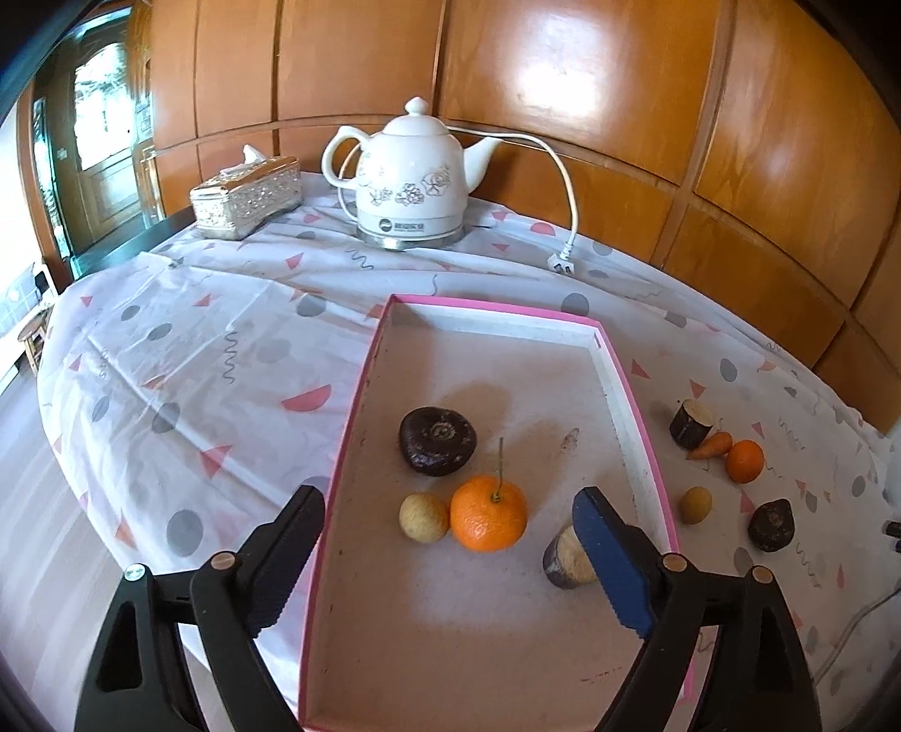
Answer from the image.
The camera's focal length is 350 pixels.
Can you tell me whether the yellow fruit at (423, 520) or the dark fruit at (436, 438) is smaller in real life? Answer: yellow fruit
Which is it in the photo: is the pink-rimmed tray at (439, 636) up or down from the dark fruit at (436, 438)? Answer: down
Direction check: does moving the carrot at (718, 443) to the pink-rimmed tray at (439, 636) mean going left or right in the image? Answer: left
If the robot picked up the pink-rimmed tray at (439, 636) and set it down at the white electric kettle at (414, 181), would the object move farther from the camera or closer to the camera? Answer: farther
